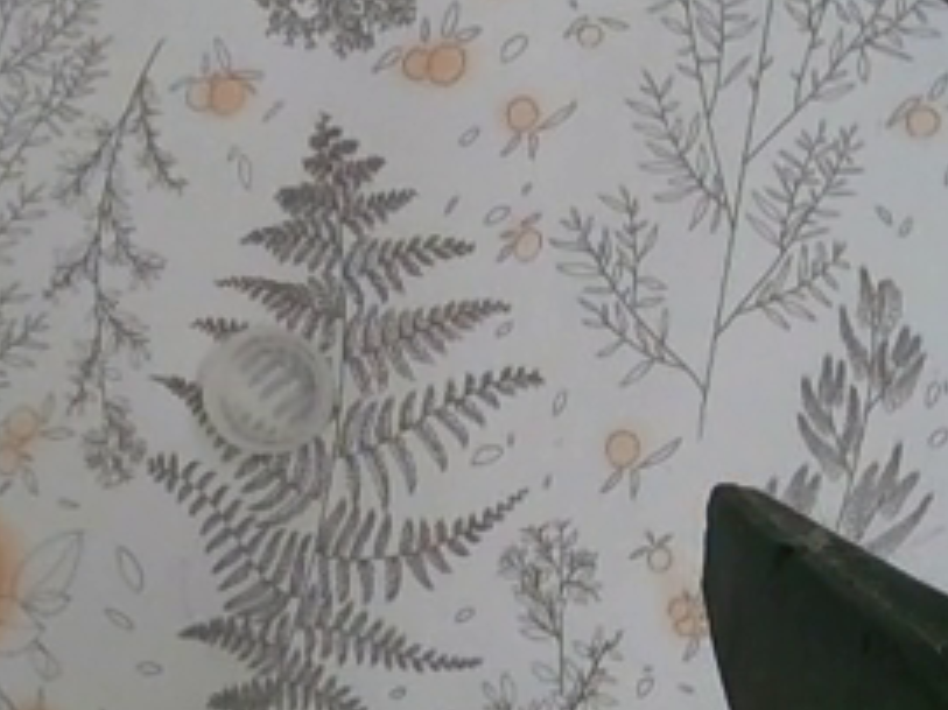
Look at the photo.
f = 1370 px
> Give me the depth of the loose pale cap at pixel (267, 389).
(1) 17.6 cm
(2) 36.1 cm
(2) 36.1 cm
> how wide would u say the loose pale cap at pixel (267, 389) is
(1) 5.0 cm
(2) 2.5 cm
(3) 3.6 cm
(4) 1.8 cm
(3) 3.6 cm
